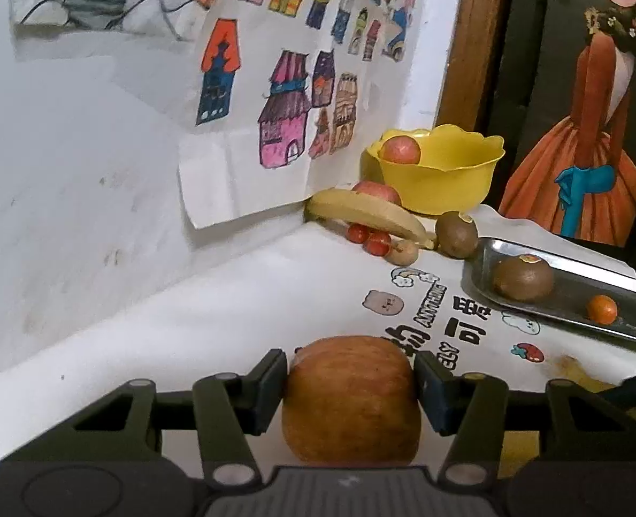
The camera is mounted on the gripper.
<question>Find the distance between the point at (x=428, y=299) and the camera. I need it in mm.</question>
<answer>about 344 mm</answer>
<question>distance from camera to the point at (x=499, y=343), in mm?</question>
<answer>about 290 mm</answer>
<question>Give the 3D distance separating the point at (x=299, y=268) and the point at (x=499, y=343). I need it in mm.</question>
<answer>about 184 mm</answer>
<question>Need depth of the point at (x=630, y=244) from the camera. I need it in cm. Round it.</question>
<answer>about 109 cm</answer>
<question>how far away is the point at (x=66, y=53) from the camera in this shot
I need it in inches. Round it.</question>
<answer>about 6 in</answer>
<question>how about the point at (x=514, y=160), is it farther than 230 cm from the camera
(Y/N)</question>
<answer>N</answer>
